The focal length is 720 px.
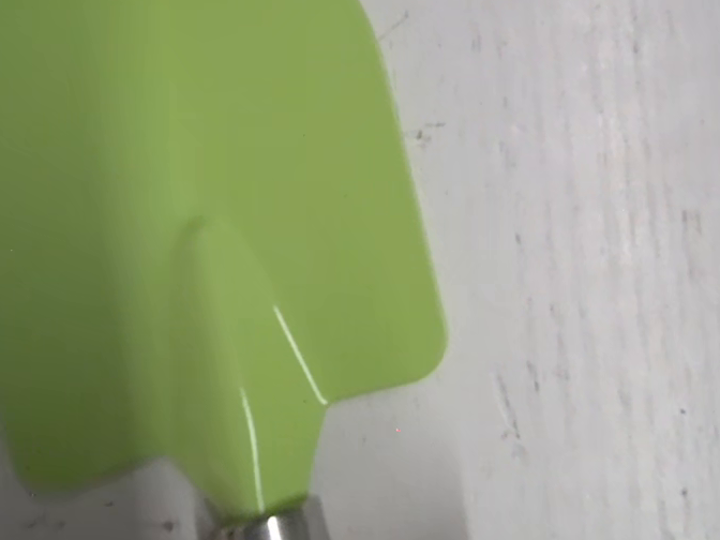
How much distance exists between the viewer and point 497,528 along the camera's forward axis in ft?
0.411

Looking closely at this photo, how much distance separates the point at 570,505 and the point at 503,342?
0.096 feet

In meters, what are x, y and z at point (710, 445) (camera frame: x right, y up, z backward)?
(0.062, -0.029, -0.124)

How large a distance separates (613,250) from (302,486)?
65mm

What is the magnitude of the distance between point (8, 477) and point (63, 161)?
0.052 m

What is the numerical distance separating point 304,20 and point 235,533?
0.079m

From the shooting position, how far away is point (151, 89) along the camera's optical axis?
0.392ft

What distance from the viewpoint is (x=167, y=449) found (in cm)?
12.0

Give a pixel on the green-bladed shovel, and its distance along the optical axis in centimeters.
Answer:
(181, 134), 12.0 centimeters

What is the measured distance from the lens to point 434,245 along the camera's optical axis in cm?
12.5

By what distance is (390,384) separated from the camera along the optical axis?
124 millimetres

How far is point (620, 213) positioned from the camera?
4.90 inches

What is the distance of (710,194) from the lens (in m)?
0.124

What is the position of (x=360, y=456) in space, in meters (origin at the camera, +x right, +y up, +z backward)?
(0.000, -0.030, -0.126)

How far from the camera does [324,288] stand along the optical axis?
122 millimetres
